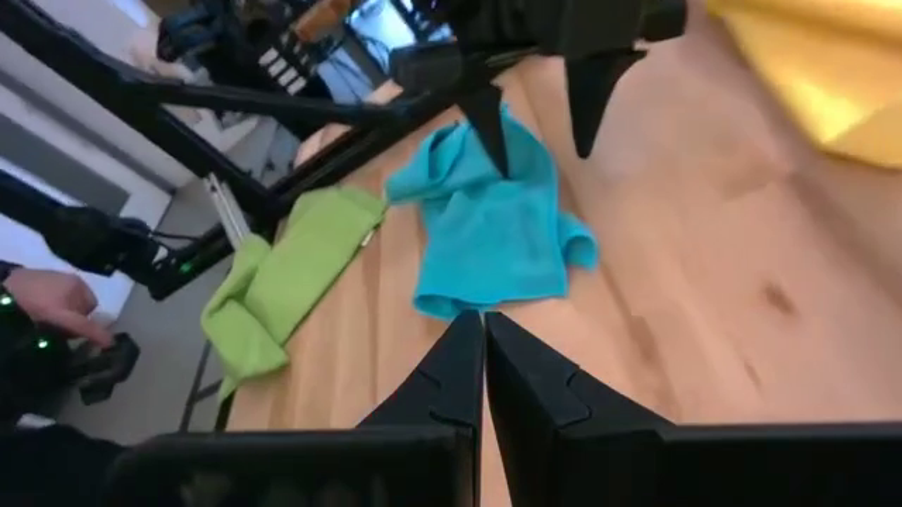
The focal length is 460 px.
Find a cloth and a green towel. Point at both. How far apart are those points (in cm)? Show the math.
Cloth: pixel (505, 244), depth ≈ 33.3 cm
Green towel: pixel (279, 279), depth ≈ 48.1 cm
Difference across the image ≈ 22.1 cm
Depth difference = 48.1 - 33.3 = 14.8 cm
Straight-line distance = sqrt(difference across the image^2 + depth difference^2) = sqrt(22.1^2 + 14.8^2) = 26.6 cm
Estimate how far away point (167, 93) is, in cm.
49.8
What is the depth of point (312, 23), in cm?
142.3
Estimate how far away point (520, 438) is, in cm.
7.7
